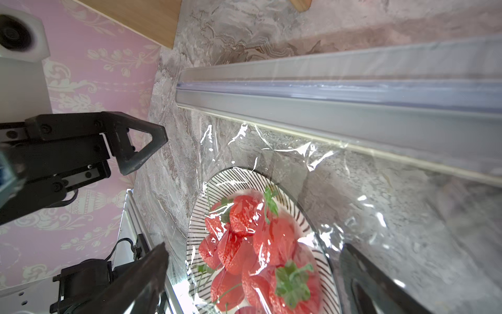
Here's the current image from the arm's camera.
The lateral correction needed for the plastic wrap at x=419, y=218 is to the right.
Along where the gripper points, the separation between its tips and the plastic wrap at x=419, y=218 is 2.7 cm.
